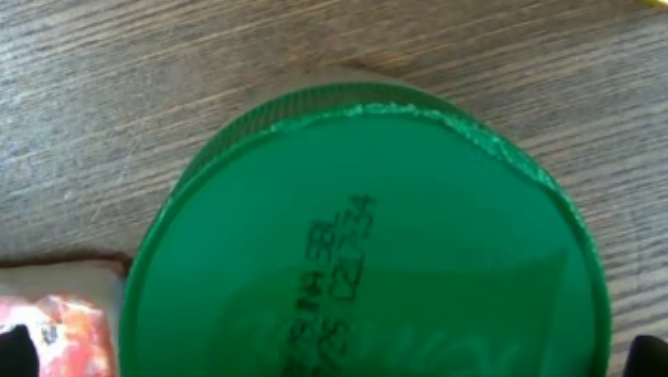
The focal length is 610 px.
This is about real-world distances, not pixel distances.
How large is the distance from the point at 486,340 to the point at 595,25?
10.7 centimetres

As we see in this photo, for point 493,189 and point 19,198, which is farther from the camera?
point 19,198

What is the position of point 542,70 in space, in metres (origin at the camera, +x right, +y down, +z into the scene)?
(0.055, -0.031, 0.158)

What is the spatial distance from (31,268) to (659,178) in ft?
0.553

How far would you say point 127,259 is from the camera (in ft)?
0.543

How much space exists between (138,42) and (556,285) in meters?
0.117

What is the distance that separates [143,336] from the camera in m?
0.081

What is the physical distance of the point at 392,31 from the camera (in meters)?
0.154

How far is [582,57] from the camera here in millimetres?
158

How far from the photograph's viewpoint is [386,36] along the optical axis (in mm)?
154

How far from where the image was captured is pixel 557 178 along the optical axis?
0.543 ft

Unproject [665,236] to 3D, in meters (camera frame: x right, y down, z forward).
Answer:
(0.092, 0.013, 0.171)

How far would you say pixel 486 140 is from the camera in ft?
0.250

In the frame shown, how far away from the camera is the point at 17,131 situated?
0.156 m

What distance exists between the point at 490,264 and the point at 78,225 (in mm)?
121

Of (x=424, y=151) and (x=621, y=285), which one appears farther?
(x=621, y=285)

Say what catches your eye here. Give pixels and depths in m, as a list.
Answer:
- green-capped container (373, 295): 0.080 m

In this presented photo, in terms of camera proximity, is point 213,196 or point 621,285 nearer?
point 213,196
